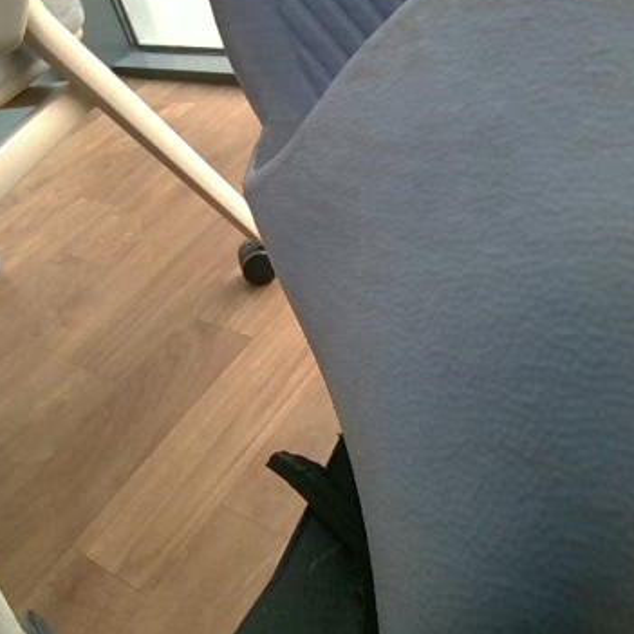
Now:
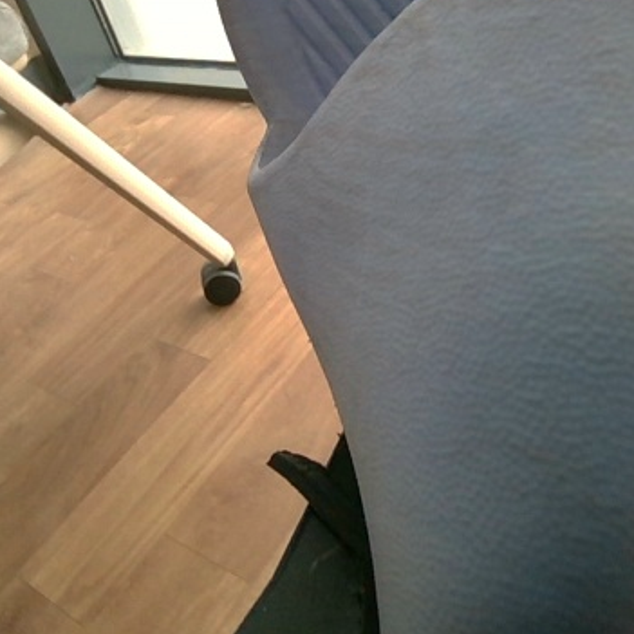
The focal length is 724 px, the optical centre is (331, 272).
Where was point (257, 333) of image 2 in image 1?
hidden
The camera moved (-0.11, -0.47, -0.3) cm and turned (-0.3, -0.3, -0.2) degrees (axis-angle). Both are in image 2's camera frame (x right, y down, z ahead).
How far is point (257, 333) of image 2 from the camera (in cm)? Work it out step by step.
In image 1: hidden, so can't triangulate
Depth ≈ 98.9 cm
